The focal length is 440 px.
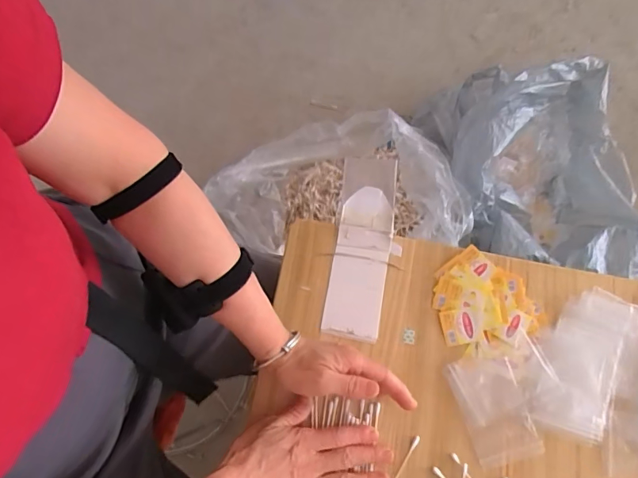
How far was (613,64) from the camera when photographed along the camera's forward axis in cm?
127.8

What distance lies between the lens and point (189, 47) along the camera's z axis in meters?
1.43

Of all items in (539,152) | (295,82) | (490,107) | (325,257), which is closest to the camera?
(325,257)

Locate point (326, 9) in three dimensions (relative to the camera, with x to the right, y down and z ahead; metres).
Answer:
(0.025, -0.722, 1.401)

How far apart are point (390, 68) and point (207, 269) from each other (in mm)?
1101

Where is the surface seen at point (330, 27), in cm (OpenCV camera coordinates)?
(3.8, -67.1, 141.4)

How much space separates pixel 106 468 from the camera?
41.1cm

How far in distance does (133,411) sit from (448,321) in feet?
1.11

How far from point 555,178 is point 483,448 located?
0.81 meters

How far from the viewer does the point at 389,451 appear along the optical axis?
0.43 m

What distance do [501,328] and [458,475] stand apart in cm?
15.5

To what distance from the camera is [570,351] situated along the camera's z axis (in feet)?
1.52

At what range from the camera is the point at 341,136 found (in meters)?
1.01

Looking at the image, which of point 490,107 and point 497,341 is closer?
point 497,341

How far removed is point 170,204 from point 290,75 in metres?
1.10

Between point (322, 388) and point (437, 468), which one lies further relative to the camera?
point (437, 468)

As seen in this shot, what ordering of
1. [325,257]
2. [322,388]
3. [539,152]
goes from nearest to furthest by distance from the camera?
1. [322,388]
2. [325,257]
3. [539,152]

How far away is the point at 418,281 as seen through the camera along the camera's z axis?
50.2 centimetres

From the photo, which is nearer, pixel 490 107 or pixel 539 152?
pixel 490 107

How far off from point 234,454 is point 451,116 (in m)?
0.99

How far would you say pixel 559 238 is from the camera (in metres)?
0.99

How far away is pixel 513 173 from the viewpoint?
106.6 centimetres

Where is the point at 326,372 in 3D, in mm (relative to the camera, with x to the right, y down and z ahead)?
(7, 120, 395)
